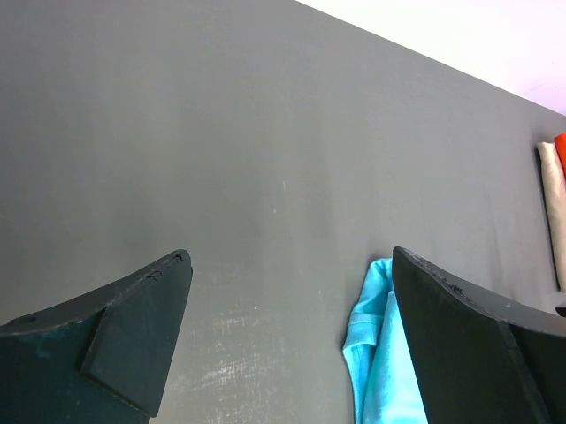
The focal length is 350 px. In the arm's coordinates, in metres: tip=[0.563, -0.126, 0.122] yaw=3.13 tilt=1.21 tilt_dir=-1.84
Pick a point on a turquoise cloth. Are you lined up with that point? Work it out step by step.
Turquoise cloth: at (376, 349)
Where the gripper would land if lowered straight down: (209, 273)
Gap right in the image: about 0.140 m
Gap up in the image: about -0.055 m
Image right, in the arm's axes = (cos(yaw), sin(yaw)) = (cos(3.13), sin(3.13)) = (-1.000, 0.012)
Image up, in the arm's axes = (-sin(yaw), cos(yaw)) = (-0.012, -1.000)
Move = gap right * image right + gap up * image up = 0.140 * (-1.000, 0.012) + (-0.055) * (-0.012, -1.000) = (-0.139, 0.057) m
Goal = tip + move = (0.563, -0.126) + (-0.139, 0.057) = (0.424, -0.069) m
Distance to move = sqrt((-0.139)^2 + 0.057^2) = 0.150 m
Lined up (within 0.02 m)? 0.150 >= 0.02, so no
